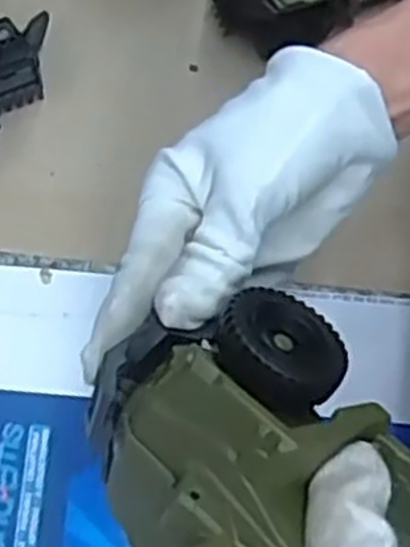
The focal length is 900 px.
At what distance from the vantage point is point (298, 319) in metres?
0.321

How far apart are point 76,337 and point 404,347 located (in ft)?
0.604

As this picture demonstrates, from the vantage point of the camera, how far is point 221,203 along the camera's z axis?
0.324 meters

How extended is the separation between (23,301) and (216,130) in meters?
0.221

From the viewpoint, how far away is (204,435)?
0.934ft

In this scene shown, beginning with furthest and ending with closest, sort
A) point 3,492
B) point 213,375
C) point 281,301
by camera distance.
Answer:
point 3,492 → point 281,301 → point 213,375

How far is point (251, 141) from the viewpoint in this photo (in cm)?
32.6

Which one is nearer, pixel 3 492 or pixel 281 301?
pixel 281 301

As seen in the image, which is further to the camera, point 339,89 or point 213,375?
point 339,89

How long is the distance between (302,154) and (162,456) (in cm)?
11.3

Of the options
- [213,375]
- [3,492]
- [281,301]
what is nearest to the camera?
[213,375]

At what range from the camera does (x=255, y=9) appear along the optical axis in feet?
1.642

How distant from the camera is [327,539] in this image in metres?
0.275

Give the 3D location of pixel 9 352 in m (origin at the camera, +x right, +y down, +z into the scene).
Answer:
(-0.108, 0.043, 0.512)

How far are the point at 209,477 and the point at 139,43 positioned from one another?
336 millimetres

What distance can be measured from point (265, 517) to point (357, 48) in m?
0.174

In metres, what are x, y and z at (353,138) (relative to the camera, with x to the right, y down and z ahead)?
(0.056, -0.051, 0.335)

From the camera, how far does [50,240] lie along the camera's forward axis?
1.726 ft

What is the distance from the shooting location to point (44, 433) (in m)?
0.505

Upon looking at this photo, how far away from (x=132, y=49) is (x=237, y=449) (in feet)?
1.100

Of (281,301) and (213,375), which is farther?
(281,301)

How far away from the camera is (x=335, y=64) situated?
335mm

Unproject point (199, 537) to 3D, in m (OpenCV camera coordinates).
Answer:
(-0.002, 0.076, 0.279)
